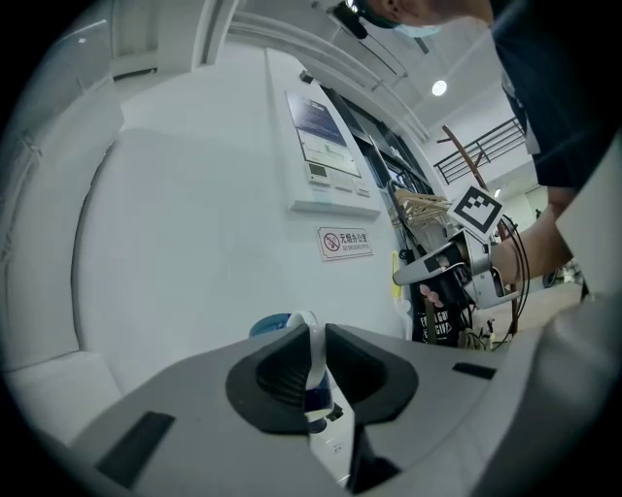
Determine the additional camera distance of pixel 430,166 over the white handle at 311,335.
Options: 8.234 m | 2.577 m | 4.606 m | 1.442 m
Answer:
2.577 m
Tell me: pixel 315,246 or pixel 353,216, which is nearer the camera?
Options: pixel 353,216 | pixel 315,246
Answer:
pixel 315,246
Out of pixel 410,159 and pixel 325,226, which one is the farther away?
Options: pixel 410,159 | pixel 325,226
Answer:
pixel 410,159
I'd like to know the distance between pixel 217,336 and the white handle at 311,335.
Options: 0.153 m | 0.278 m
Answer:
0.278 m
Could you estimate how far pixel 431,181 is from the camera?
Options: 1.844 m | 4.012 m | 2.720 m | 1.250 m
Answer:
2.720 m
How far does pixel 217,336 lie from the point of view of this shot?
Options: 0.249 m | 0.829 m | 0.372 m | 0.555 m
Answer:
0.249 m
